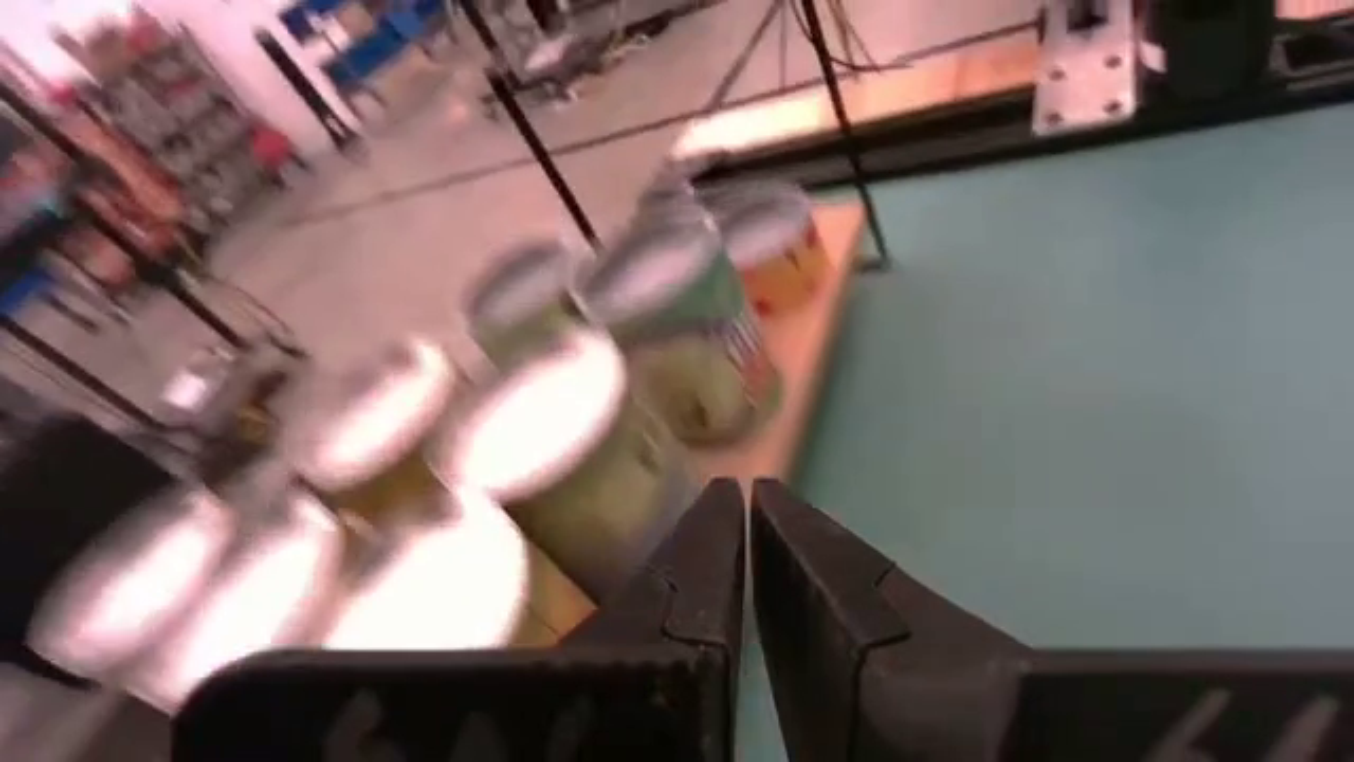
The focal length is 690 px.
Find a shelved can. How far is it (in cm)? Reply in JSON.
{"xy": [661, 293], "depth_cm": 24.6}
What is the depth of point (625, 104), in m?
3.346
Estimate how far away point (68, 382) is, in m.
2.733
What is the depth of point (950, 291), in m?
0.361
